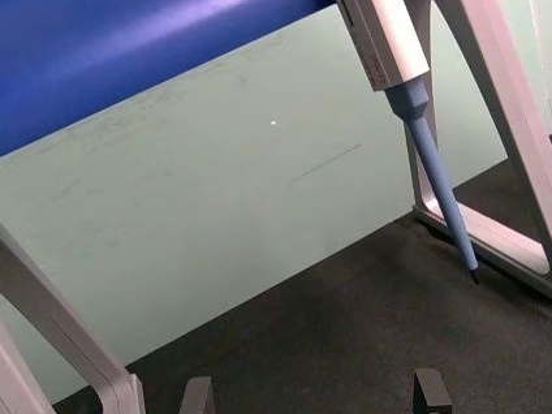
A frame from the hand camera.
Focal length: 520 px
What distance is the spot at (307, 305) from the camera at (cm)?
39.4 centimetres
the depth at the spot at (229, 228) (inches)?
28.9 inches
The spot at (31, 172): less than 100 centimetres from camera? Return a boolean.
true
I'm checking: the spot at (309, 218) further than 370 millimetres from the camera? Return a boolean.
true
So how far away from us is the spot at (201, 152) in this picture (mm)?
687 millimetres
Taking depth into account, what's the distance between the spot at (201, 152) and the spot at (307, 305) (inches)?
13.8 inches
